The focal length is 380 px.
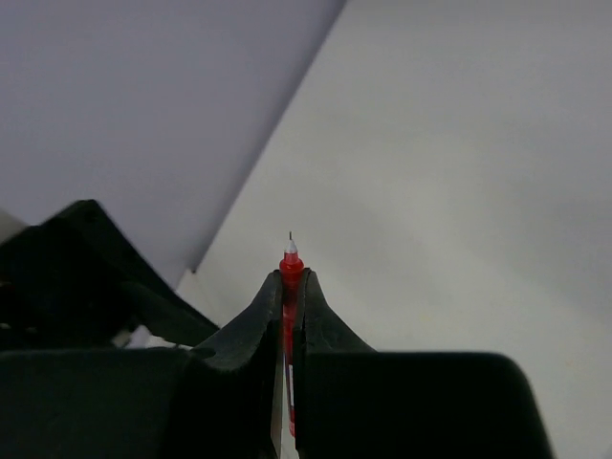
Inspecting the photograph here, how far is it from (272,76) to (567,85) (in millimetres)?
461

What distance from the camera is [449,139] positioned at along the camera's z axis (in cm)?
39.0

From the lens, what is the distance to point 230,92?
62.9 cm

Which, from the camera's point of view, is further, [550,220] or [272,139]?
[272,139]

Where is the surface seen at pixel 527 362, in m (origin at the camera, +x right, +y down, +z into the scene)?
(0.161, 0.096, 0.275)

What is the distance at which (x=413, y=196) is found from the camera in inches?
15.72

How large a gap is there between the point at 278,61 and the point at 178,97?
18.3 centimetres

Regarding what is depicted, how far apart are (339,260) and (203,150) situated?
34.2cm

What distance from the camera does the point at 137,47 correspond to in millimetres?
538

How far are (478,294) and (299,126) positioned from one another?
39.7 cm

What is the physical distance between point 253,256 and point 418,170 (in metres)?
0.283

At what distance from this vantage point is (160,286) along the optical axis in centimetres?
23.0

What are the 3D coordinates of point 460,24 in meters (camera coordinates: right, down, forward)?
(0.177, -0.241, 0.433)

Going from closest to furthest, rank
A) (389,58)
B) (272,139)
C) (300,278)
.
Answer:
(300,278) < (389,58) < (272,139)

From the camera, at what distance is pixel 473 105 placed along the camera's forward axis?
383mm

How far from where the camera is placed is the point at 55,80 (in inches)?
19.93

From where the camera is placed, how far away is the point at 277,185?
595 mm

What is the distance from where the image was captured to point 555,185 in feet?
0.991

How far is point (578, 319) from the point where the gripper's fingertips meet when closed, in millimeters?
228

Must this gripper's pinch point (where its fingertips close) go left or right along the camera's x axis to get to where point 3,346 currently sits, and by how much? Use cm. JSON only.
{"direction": "left", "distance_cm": 14.1}

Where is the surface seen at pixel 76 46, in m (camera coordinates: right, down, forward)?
(-0.311, -0.250, 0.503)

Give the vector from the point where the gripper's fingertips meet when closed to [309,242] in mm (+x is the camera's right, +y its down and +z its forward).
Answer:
(7, -6, 345)

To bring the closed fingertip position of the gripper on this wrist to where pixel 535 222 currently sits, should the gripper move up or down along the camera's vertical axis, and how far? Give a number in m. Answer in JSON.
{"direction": "up", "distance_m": 0.027}

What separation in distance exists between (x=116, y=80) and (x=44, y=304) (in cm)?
45.4

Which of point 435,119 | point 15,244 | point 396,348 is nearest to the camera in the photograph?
point 15,244

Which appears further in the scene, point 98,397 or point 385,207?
point 385,207

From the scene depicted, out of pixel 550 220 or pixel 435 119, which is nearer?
pixel 550 220
